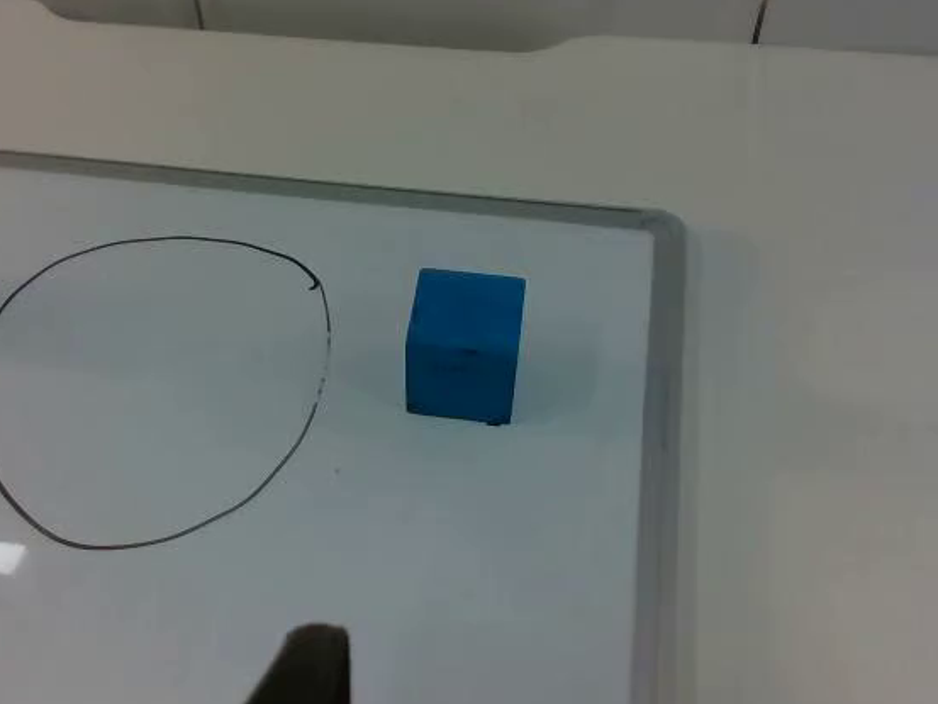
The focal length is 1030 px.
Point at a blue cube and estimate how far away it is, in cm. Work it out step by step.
Pixel: (463, 345)
Opposite edges: (454, 417), (471, 272)
Apparent span = √((471 - 454)² + (417 - 272)²) = 146 px
True span ≈ 6.6 cm
Depth = focal length · true span / apparent span = 1030 · 6.6 / 146 = 46.6 cm
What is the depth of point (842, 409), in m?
0.476
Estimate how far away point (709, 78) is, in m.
0.658
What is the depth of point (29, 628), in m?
0.418
